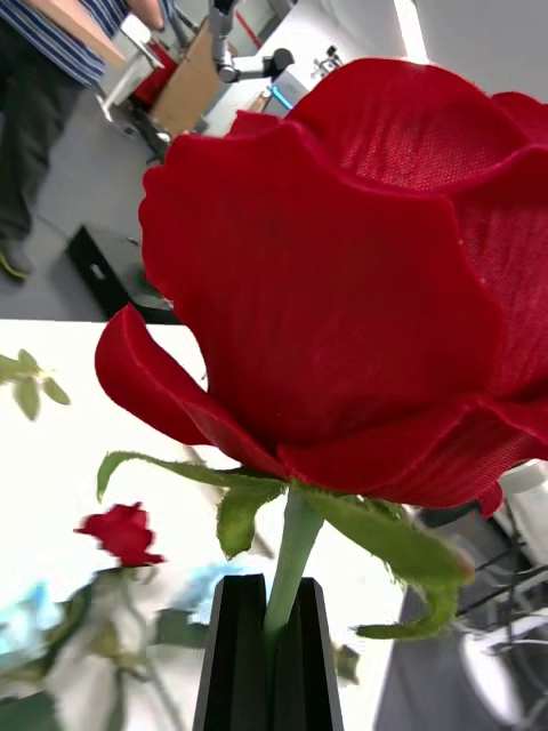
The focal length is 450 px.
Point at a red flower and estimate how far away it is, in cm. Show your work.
Location: (126, 533)
Endpoints: (107, 512), (128, 567)
Size in the image = sqrt((128 - 107)^2 + (567 - 512)^2) = 59 px
Actual size ≈ 5.7 cm
Depth = focal length * actual size / size in the image = 450 * 5.7 / 59 = 43.5 cm
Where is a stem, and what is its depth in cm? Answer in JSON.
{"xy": [174, 714], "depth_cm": 42.0}
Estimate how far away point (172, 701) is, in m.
0.427
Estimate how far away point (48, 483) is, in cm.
48.7
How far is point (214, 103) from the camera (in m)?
5.024
